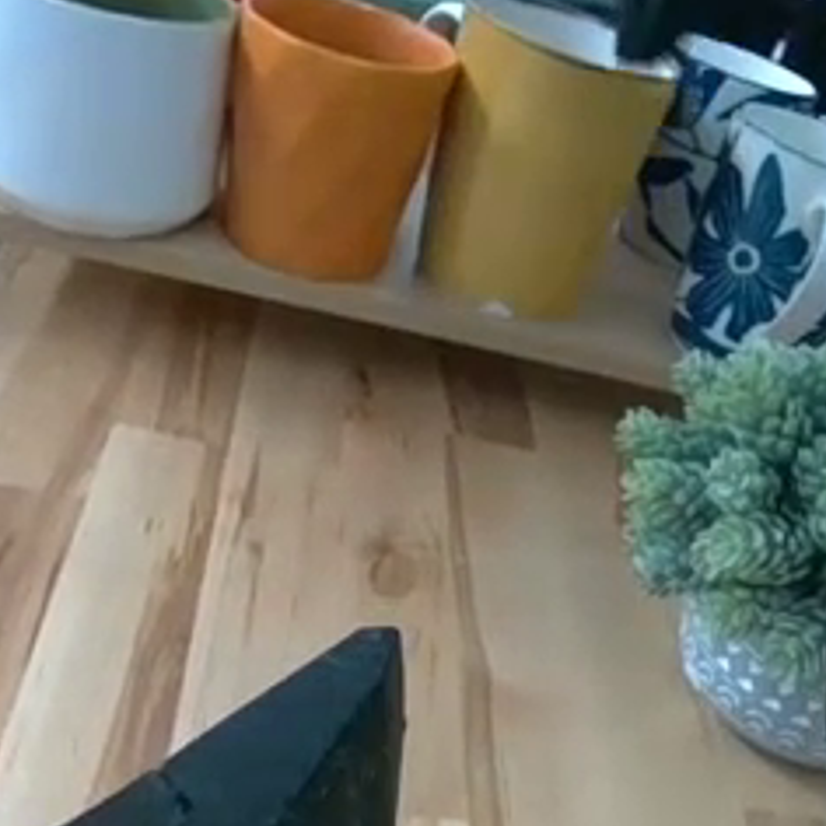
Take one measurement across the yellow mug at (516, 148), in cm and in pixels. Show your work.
Real size ≈ 12.8 cm
Opposite edges: (468, 294), (563, 9)
Apparent size = √((563 - 468)² + (294 - 9)²) = 300 px
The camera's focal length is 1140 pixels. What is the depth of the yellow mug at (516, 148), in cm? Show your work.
Distance from the camera = focal length · real size / apparent size = 1140 · 12.8 / 300 = 48.6 cm
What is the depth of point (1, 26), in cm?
41.0
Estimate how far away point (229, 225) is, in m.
0.477
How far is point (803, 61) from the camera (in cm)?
69.4
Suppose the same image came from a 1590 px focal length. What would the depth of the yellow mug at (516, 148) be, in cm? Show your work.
Distance from the camera = focal length · real size / apparent size = 1590 · 12.8 / 300 = 67.8 cm
